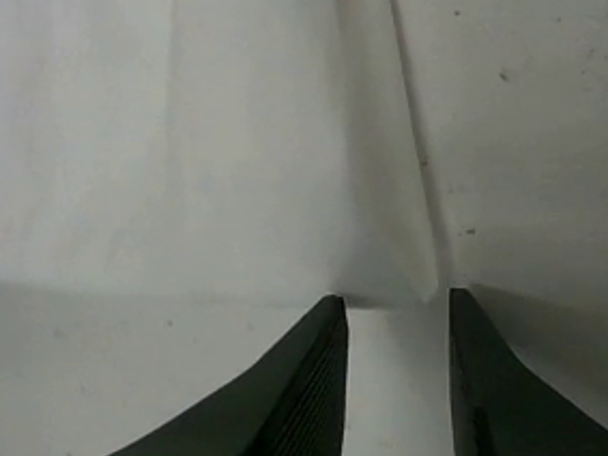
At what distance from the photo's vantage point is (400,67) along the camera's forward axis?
0.473 feet

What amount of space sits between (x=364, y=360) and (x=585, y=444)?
95 mm

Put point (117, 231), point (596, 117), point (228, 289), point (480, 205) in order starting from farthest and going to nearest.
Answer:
point (117, 231), point (228, 289), point (480, 205), point (596, 117)

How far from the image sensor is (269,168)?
0.174 metres

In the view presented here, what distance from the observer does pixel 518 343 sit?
5.55 inches

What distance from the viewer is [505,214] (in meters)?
0.136

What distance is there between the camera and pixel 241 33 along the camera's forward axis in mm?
171

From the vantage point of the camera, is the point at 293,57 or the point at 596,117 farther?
the point at 293,57

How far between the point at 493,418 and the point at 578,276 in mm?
47

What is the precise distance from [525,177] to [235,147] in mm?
71

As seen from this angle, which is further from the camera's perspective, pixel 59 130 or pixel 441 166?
pixel 59 130

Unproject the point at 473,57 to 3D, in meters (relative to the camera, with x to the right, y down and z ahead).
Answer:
(0.027, -0.028, 0.133)

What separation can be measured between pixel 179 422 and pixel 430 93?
2.86 inches

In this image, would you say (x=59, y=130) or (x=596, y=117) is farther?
(x=59, y=130)

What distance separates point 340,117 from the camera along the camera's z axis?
6.02 inches

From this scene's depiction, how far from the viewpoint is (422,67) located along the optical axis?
0.142 metres

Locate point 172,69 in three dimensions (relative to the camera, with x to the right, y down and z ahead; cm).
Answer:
(-2.9, -3.6, 19.5)

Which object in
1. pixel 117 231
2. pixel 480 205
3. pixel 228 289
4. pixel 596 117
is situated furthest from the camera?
pixel 117 231

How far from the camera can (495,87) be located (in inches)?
5.17

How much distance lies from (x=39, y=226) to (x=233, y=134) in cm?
11.8

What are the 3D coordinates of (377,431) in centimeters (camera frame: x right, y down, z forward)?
(1.5, 4.2, 17.6)

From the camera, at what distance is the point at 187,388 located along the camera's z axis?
23.2 cm

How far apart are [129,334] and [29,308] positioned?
68 mm
